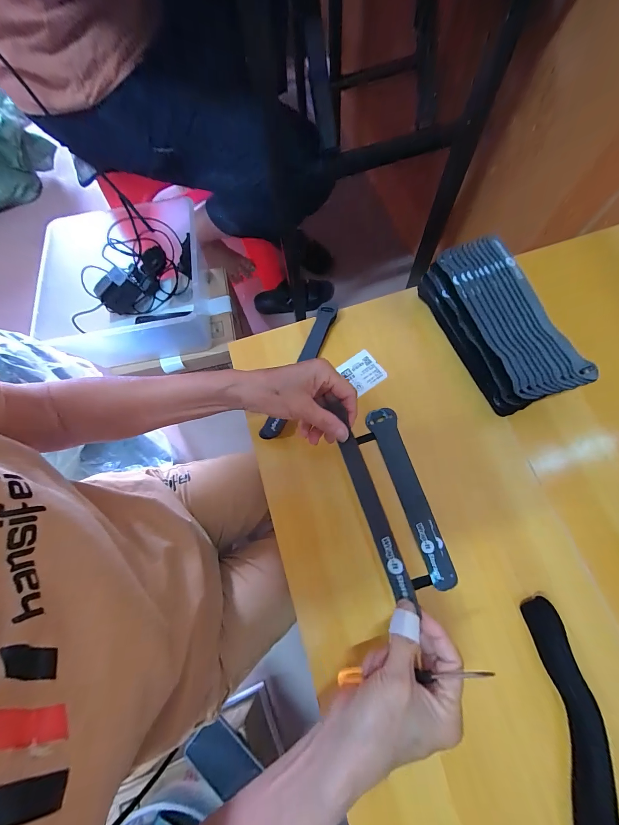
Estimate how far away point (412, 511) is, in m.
0.348
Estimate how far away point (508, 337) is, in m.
0.334
